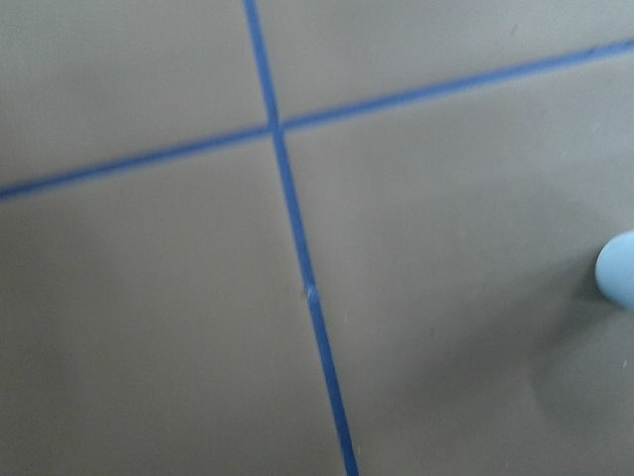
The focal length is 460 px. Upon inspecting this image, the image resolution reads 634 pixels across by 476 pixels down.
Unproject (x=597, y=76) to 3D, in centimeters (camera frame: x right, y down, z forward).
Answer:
(22.0, -12.9, 36.1)

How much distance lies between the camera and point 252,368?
1.202 feet

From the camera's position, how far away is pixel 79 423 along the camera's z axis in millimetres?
368

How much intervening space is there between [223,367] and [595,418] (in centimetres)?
29.8

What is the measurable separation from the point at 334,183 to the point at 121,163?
0.558 feet

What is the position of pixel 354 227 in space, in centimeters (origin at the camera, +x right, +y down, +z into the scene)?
(2.9, -1.0, 36.5)

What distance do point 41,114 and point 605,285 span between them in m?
0.462

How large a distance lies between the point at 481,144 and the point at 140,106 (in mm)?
272

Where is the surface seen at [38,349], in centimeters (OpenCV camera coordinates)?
(-22.4, 8.7, 36.8)

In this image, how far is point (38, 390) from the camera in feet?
1.209

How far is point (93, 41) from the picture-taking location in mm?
366

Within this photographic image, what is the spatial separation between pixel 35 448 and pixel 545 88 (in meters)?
0.497

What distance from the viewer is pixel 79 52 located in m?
0.366

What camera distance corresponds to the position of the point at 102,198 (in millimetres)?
367

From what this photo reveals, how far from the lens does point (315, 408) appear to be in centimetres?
36.6

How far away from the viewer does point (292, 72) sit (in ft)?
1.194

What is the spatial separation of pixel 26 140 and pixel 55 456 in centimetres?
25.5

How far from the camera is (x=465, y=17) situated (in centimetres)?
36.1
